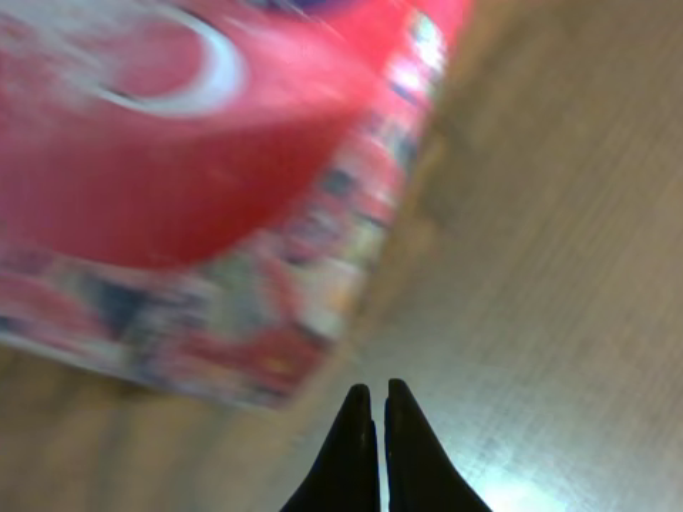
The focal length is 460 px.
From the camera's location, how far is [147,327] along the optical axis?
0.389 feet

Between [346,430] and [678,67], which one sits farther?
[678,67]

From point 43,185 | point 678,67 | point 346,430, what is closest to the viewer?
point 346,430

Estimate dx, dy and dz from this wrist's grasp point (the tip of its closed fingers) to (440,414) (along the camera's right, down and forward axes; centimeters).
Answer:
(2.3, 1.0, 3.4)

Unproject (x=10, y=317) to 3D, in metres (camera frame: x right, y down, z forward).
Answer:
(-0.080, 0.015, 0.116)

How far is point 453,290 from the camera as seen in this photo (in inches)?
5.06

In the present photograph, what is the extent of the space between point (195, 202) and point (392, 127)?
5.5 centimetres

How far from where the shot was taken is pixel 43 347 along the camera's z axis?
0.117 meters

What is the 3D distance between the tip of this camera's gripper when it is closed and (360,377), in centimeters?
3.1

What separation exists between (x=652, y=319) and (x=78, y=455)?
164 millimetres

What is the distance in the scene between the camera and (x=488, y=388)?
130 millimetres

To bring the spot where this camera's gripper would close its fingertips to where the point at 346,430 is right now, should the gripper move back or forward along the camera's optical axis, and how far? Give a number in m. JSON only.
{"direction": "back", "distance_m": 0.020}

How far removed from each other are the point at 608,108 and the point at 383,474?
12.5 centimetres

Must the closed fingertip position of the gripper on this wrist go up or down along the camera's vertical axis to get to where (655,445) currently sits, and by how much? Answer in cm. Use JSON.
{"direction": "down", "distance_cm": 2.4}

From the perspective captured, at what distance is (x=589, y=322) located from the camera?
0.133 metres

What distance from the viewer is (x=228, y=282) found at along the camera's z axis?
0.394 ft

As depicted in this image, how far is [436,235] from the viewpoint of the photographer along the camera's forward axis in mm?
128

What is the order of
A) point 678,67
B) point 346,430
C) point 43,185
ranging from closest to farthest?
1. point 346,430
2. point 43,185
3. point 678,67

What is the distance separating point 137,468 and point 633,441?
0.141m

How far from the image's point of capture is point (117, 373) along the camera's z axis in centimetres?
11.9

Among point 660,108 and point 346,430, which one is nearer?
point 346,430

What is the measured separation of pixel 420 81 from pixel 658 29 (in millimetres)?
79

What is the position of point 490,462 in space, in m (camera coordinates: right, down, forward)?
(0.043, 0.059, 0.130)

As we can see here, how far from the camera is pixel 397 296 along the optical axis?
0.417 ft

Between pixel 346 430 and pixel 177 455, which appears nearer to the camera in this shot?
pixel 346 430

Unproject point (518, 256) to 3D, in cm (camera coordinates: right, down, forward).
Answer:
(5.1, 0.0, 13.0)

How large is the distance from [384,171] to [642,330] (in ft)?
0.302
